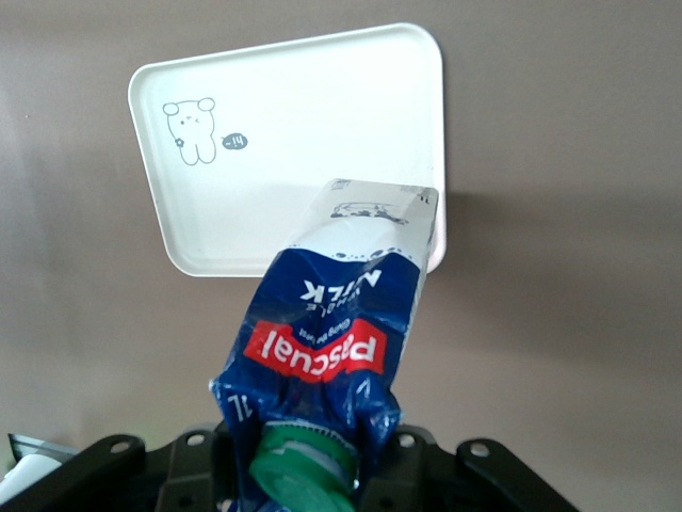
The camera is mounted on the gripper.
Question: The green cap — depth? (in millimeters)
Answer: 107

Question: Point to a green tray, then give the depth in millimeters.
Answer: No green tray in this image

